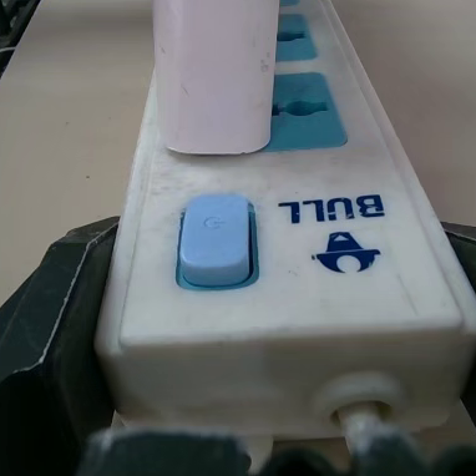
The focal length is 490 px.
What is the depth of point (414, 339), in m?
0.07
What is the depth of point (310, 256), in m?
0.08
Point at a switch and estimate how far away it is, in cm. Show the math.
Pixel: (217, 241)
Edge pixels: (181, 240), (249, 240)
Size in the image = 249 - 181 = 68 px
Actual size ~ 1.1 cm
Distance from the camera = focal length * actual size / size in the image = 490 * 1.1 / 68 = 7.9 cm
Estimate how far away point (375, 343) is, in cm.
6.8
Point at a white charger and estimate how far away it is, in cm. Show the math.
Pixel: (212, 20)
Edge pixels: (153, 21), (278, 21)
Size in the image = 278 - 153 = 125 px
Actual size ~ 2.3 cm
Distance from the camera = focal length * actual size / size in the image = 490 * 2.3 / 125 = 9.0 cm
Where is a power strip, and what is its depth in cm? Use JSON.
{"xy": [340, 261], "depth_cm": 7.7}
